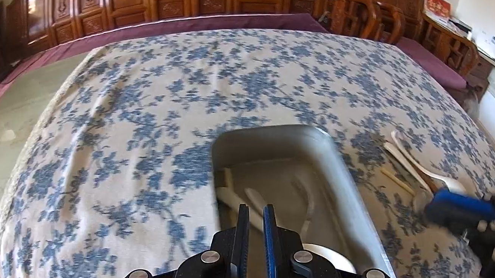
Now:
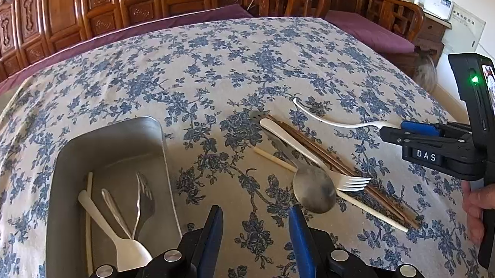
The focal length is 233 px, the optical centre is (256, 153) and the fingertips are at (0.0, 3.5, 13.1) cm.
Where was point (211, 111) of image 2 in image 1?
[339, 127]
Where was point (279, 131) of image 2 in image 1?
[400, 157]
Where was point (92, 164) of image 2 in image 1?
[229, 160]
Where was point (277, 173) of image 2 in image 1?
[399, 192]
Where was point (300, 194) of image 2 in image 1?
[418, 212]
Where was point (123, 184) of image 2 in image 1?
[269, 186]
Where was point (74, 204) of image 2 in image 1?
[214, 201]
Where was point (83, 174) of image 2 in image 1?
[216, 169]
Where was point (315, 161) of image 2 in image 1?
[424, 186]
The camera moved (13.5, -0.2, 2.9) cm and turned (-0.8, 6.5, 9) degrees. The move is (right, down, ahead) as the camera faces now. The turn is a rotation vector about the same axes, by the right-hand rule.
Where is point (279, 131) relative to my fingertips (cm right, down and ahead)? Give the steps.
In image 1: (400, 157)
Lens distortion: too large to triangulate
Depth ≈ 26.5 cm
Right of the camera = (x − centre x) × depth ÷ focal length = (279 − 256) × 26.5 ÷ 233 = 2.6 cm
Down from the camera = (y − centre y) × depth ÷ focal length = (131 − 153) × 26.5 ÷ 233 = -2.5 cm
Offset = (right, down, depth) − fingertips = (2.6, -2.5, 26.5) − (0.0, 3.5, 13.1) = (2.6, -6.0, 13.4) cm
Between the fingers? no
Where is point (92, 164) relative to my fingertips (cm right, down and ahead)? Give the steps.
In image 1: (229, 160)
Lens distortion: too large to triangulate
Depth ≈ 21.8 cm
Right of the camera ≈ -18.8 cm
Down from the camera ≈ 1.3 cm
Offset = (right, down, depth) − fingertips = (-18.8, 1.3, 21.8) − (0.0, 3.5, 13.1) = (-18.8, -2.2, 8.7) cm
Between the fingers? no
